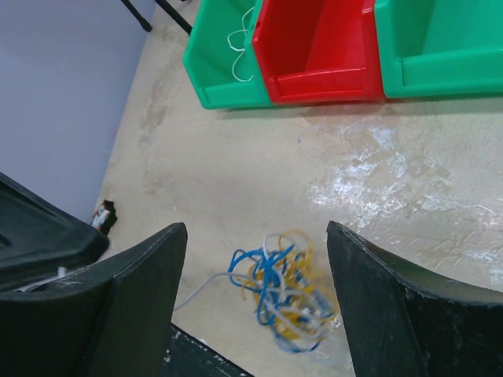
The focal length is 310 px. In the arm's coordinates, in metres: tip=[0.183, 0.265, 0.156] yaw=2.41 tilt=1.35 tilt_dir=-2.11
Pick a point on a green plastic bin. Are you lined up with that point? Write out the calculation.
Green plastic bin: pixel (441, 42)
Spot straight below the gripper: (374, 266)
Offset right in the image: about 0.088 m
Offset up in the image: about 0.170 m
Image right, in the arm's axes = (cos(yaw), sin(yaw)) = (cos(2.41), sin(2.41)) = (-0.744, 0.668)
Image up, in the arm's axes = (-sin(yaw), cos(yaw)) = (-0.668, -0.744)
Move = offset right * image right + offset up * image up = 0.088 * (-0.744, 0.668) + 0.170 * (-0.668, -0.744) = (-0.179, -0.068) m
Target = tip + move = (0.183, 0.265) + (-0.179, -0.068) = (0.004, 0.197) m
Distance to move = sqrt((-0.179)^2 + (-0.068)^2) = 0.191 m
Lined up (within 0.02 m)? 0.191 >= 0.02, so no
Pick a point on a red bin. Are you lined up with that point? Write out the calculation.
Red bin: pixel (315, 46)
Spot straight below the gripper: (374, 266)
Offset right in the image: about -0.022 m
Offset up in the image: about 0.240 m
Image right, in the arm's axes = (cos(yaw), sin(yaw)) = (cos(2.41), sin(2.41)) = (-0.744, 0.668)
Image up, in the arm's axes = (-sin(yaw), cos(yaw)) = (-0.668, -0.744)
Move = offset right * image right + offset up * image up = -0.022 * (-0.744, 0.668) + 0.240 * (-0.668, -0.744) = (-0.144, -0.193) m
Target = tip + move = (0.183, 0.265) + (-0.144, -0.193) = (0.039, 0.072) m
Distance to move = sqrt((-0.144)^2 + (-0.193)^2) = 0.241 m
Lined up (within 0.02 m)? 0.241 >= 0.02, so no
